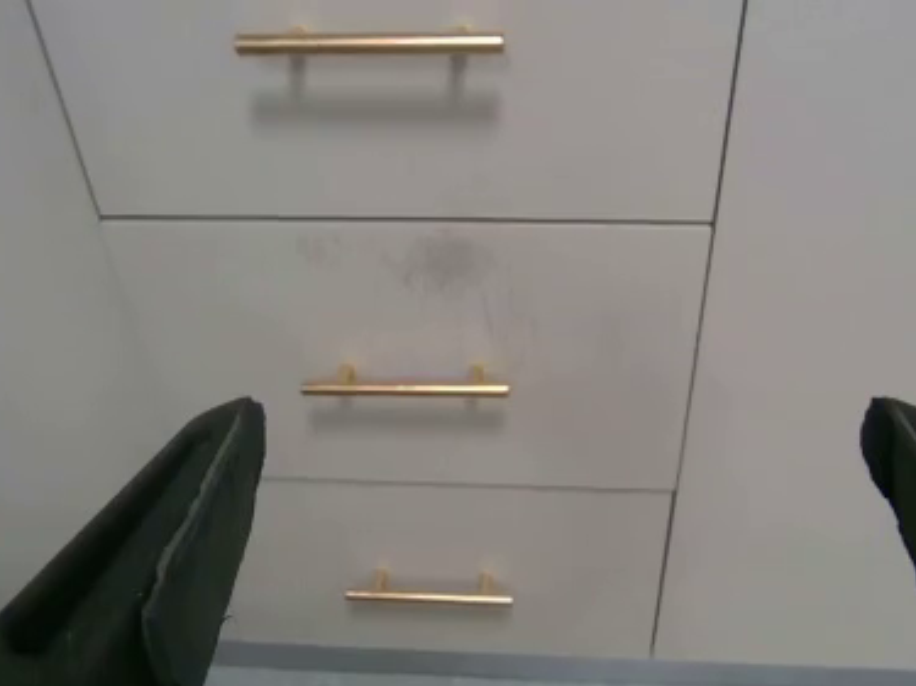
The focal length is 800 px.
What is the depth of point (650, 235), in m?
0.517
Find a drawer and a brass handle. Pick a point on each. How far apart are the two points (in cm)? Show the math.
Drawer: pixel (565, 130), depth: about 48.0 cm
Brass handle: pixel (467, 40), depth: about 44.2 cm
Offset across the image: about 6.7 cm
Depth offset = 48.0 - 44.2 = 3.8 cm
Total distance = sqrt(offset across the image^2 + depth offset^2) = sqrt(6.7^2 + 3.8^2) = 7.7 cm
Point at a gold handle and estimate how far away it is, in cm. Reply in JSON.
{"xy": [379, 594], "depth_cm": 75.1}
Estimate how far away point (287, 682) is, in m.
0.841
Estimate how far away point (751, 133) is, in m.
0.475
